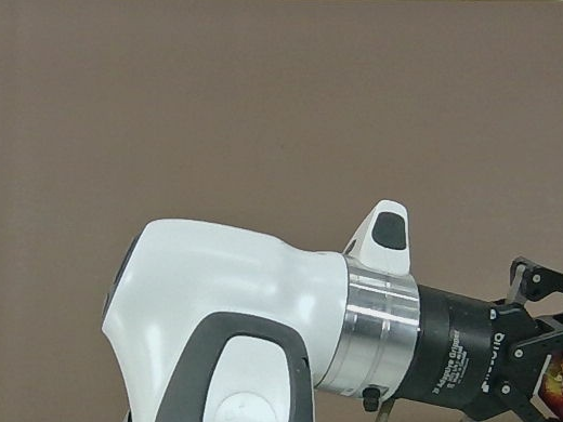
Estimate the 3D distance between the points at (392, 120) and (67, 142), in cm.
39.7
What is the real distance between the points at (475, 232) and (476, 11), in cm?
28.3
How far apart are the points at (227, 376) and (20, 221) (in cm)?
59.1
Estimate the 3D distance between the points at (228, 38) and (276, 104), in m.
0.105
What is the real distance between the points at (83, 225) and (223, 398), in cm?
56.2
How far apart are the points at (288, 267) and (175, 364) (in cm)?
8.7
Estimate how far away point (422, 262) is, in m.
0.886
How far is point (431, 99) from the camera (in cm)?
92.2
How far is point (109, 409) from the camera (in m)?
0.858
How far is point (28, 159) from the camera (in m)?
0.897
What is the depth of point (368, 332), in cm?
43.8
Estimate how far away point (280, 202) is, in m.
0.895
